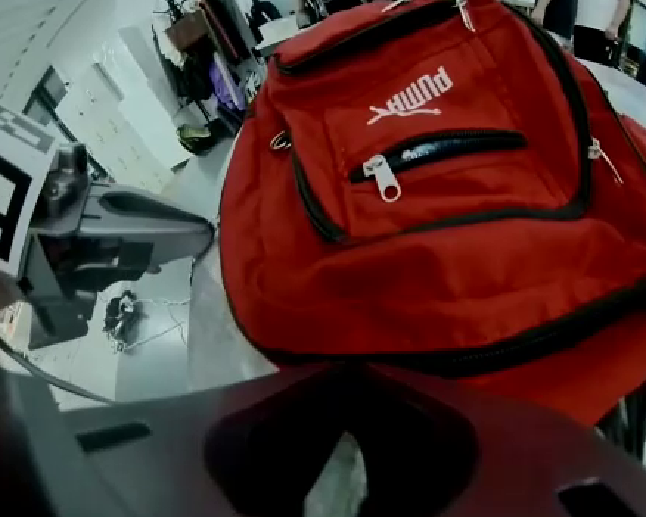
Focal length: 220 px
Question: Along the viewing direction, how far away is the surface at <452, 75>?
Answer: 12.9 centimeters.

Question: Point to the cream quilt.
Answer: Cream quilt not found.

